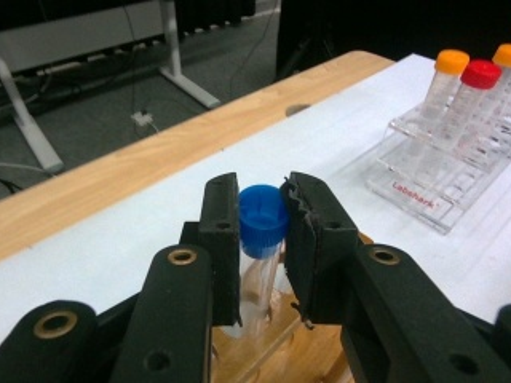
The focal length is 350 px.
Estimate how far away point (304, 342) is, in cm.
20.7
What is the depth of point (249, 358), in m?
0.131
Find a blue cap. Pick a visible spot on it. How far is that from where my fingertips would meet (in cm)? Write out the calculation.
Where the fingertips would meet: at (259, 215), depth ≈ 11.4 cm
Blue cap: at (264, 217), depth ≈ 9.7 cm
Forward = object depth - fingertip depth = 9.7 - 11.4 = -1.7 cm
Right of the fingertips ≈ 0.0 cm
Down from the fingertips ≈ 0.0 cm
Straight-line distance = √(forward² + right² + down²) = √((-1.7)² + 0.0² + 0.0²) = 1.7 cm
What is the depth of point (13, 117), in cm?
157.3
